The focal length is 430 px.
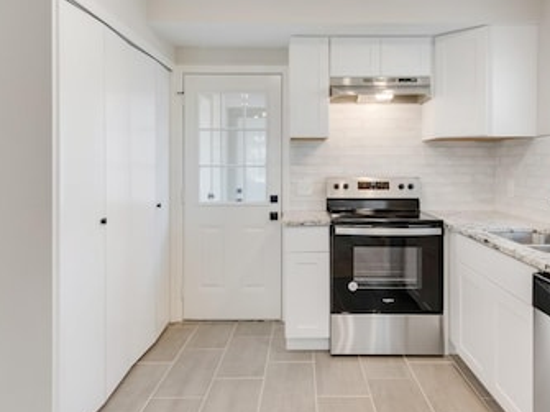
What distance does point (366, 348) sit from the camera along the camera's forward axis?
117 inches

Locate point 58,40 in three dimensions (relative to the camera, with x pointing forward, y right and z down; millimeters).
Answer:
(1839, -910, -710)

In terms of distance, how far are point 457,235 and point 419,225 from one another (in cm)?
25

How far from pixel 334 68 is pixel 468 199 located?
1.50 metres

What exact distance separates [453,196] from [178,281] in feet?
7.63

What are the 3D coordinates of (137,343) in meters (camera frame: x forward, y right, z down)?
(2.92, -0.86, 0.86)

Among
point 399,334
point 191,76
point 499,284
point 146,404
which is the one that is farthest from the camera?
point 191,76

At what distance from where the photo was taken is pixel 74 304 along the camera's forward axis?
2.11 meters

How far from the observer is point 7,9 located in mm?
1799

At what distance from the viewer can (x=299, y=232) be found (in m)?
3.00

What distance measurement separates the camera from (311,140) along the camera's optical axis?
3411mm

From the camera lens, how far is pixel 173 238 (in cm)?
359

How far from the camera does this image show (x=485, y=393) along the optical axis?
8.09ft

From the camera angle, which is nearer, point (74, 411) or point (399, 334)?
point (74, 411)

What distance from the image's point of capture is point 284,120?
3491 mm

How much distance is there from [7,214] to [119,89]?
0.95m

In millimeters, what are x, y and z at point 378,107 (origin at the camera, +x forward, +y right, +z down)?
(3397, 849, -810)

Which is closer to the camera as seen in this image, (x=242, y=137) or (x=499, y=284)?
(x=499, y=284)

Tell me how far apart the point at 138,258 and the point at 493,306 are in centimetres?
211

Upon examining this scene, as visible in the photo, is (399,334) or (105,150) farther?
(399,334)

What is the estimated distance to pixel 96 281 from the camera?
7.59 feet

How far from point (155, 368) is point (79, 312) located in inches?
35.7

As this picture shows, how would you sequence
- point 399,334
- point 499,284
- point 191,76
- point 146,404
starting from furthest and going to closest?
point 191,76 → point 399,334 → point 146,404 → point 499,284
